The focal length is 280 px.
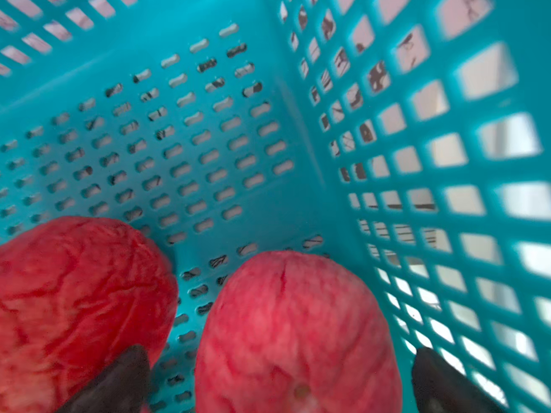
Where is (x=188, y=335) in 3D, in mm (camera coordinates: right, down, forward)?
(-43, 61, 144)

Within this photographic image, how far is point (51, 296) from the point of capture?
0.276 ft

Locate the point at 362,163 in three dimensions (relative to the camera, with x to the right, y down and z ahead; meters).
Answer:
(0.030, -0.014, 0.096)

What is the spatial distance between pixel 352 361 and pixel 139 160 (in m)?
0.12

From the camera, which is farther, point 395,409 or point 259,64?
point 259,64

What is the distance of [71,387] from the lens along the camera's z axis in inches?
3.32

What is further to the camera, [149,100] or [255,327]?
[149,100]

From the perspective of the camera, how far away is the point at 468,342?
0.08m

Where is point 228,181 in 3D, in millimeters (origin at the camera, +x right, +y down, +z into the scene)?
(-22, -11, 133)

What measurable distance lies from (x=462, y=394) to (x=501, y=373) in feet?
0.04

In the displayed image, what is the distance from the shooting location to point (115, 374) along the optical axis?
0.265 ft

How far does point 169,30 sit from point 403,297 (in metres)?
0.14

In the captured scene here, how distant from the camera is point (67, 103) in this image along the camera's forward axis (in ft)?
0.44

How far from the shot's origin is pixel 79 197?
0.458ft

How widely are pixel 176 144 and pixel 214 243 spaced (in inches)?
1.86

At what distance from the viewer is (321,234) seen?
5.18 inches

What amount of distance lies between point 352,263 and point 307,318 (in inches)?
2.43

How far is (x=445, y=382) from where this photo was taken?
7.7 cm

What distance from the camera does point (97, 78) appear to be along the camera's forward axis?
0.13 meters

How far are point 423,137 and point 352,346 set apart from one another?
0.05m
